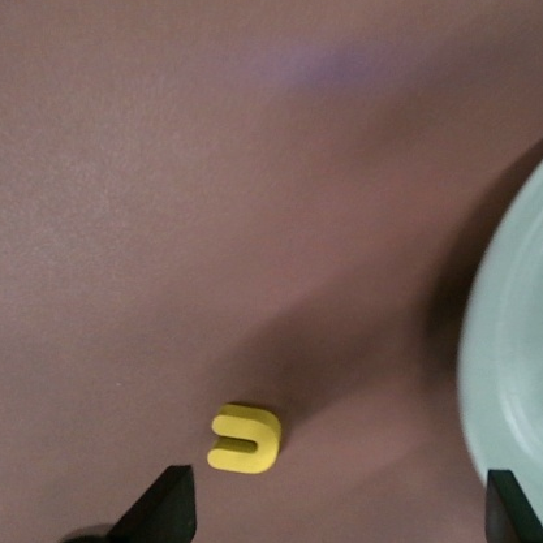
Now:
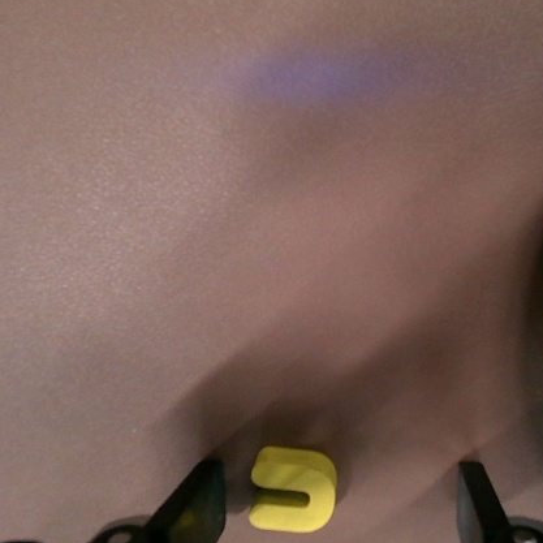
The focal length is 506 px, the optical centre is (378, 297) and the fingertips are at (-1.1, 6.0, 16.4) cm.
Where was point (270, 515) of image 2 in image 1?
[224, 457]
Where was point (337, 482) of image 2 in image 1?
[281, 434]
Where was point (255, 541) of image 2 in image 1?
[211, 477]
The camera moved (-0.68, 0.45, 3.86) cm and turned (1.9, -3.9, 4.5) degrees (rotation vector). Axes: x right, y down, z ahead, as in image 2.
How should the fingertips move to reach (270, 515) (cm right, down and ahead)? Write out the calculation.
In image 1: (224, 457)
Lens distortion: small
Without the rotation = (224, 457) rotated by (-1.9, 3.9, -4.5) degrees = (273, 483)
Disparity in y = 483 − 515 = -32 px
Pixels from centre = 483 − 297 = 186 px
Depth = (focal length × move down − pixels from centre × move ahead) ÷ disparity = (506 × 0.45 − 186 × 3.86) ÷ (-32) = (227.7 − 717.96) ÷ (-32) = -490.26 ÷ (-32) = 15.3 cm
Right of the camera = (x − centre x) × depth ÷ focal length = (270 − 378) × 15.3 ÷ 506 = -3.3 cm
Down from the camera = (y − centre y) × depth ÷ focal length = (515 − 297) × 15.3 ÷ 506 = 6.6 cm
Offset = (right, down, depth) − fingertips = (-3.3, 6.6, 15.3) − (-1.1, 6.0, 16.4) = (-2.2, 0.6, -1.1) cm
Would closing now pinch that exact spot? maybe
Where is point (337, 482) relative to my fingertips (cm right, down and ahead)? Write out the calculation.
In image 1: (281, 434)
Lens distortion: small
Without the rotation = (281, 434) rotated by (-1.9, 3.9, -4.5) degrees = (327, 457)
Disparity in y = 457 − 482 = -25 px
Pixels from centre = 457 − 297 = 160 px
Depth = (focal length × move down − pixels from centre × move ahead) ÷ disparity = (506 × 0.45 − 160 × 3.86) ÷ (-25) = (227.7 − 617.6) ÷ (-25) = -389.9 ÷ (-25) = 15.6 cm
Right of the camera = (x − centre x) × depth ÷ focal length = (337 − 378) × 15.6 ÷ 506 = -1.3 cm
Down from the camera = (y − centre y) × depth ÷ focal length = (482 − 297) × 15.6 ÷ 506 = 5.7 cm
Offset = (right, down, depth) − fingertips = (-1.3, 5.7, 15.6) − (-1.1, 6.0, 16.4) = (-0.2, -0.3, -0.8) cm
Would closing now pinch that exact spot? yes
